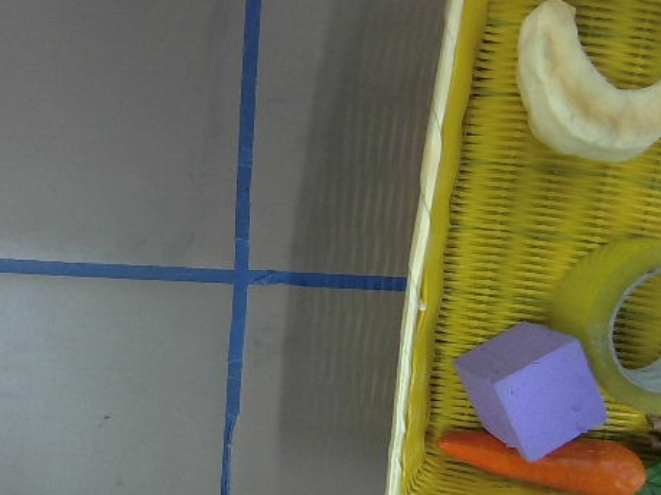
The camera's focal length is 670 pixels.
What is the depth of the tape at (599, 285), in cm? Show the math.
Real size ≈ 10.7 cm
Edge pixels: (620, 241), (620, 401)
Size in pixels = 401 − 241 = 160 px
Distance = focal length × real size ÷ size in pixels = 670 × 10.7 ÷ 160 = 44.8 cm
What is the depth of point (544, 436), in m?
0.42
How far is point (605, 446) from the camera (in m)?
0.46
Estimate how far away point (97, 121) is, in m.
0.46
